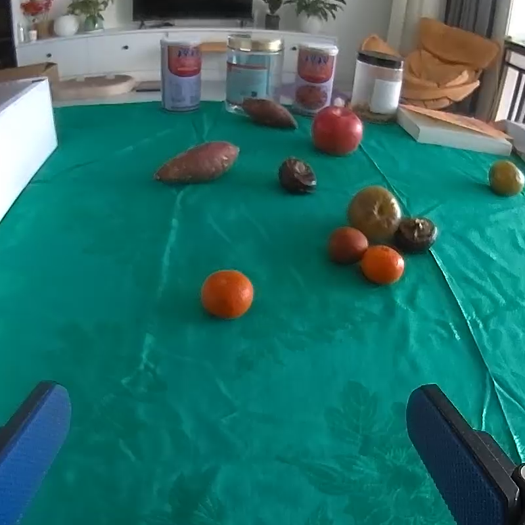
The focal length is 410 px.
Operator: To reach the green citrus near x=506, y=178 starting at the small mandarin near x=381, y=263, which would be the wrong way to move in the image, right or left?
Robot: left
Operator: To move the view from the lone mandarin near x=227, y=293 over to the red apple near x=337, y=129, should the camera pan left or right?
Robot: right
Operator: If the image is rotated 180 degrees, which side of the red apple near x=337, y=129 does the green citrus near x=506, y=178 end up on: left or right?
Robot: left
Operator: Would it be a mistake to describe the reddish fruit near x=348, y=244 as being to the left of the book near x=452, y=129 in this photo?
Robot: no
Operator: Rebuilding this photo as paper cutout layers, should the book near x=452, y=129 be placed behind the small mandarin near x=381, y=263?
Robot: yes
